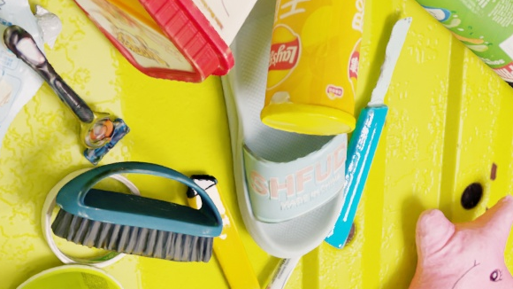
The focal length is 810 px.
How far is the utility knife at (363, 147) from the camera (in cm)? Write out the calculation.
Opposite edges: (401, 17), (333, 246)
Actual size across the view ≈ 22.3 cm
Size in the image = √((401 - 333)² + (246 - 17)²) = 239 px
Depth = focal length × actual size / size in the image = 810 × 22.3 / 239 = 75.6 cm
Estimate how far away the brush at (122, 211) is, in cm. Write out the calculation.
Opposite edges: (54, 199), (222, 224)
Actual size across the view ≈ 13.4 cm
Size in the image = √((222 - 54)² + (224 - 199)²) = 170 px
Depth = focal length × actual size / size in the image = 810 × 13.4 / 170 = 63.8 cm
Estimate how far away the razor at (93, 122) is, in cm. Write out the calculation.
Opposite edges: (3, 37), (114, 147)
Actual size across the view ≈ 11.4 cm
Size in the image = √((114 - 3)² + (147 - 37)²) = 156 px
Depth = focal length × actual size / size in the image = 810 × 11.4 / 156 = 59.2 cm
